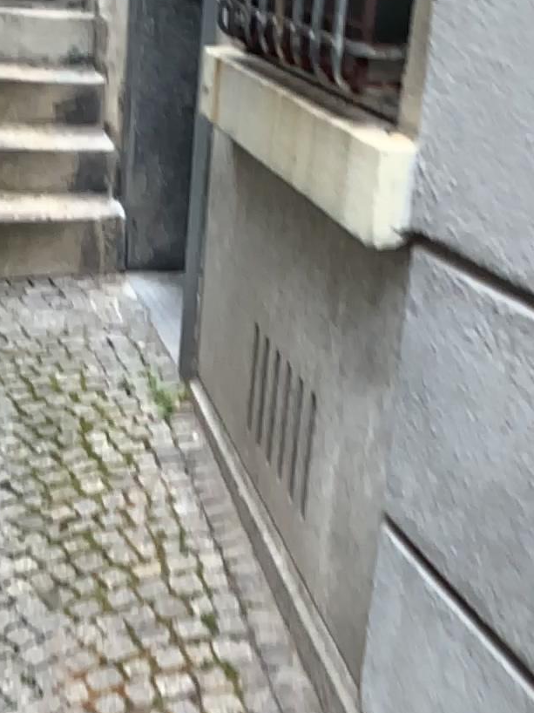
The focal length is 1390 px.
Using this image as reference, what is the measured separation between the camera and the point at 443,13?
5.53ft

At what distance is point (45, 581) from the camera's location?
2463 mm

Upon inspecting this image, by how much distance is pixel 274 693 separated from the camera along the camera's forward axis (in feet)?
7.15

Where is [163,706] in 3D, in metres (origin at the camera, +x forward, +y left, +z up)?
(2.14, 0.16, -0.54)

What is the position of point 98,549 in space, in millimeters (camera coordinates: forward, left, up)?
(2587, 317, -362)

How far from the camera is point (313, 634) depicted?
2.23m

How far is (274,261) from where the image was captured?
2.52 m

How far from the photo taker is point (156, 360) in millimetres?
3473

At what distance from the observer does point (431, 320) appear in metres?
1.76

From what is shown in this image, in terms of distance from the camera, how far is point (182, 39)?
4.06 metres

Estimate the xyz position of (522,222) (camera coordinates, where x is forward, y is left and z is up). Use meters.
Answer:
(1.53, -0.28, 0.15)

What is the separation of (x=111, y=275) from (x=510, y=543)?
2.77 m

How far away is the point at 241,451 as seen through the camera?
2.72 metres
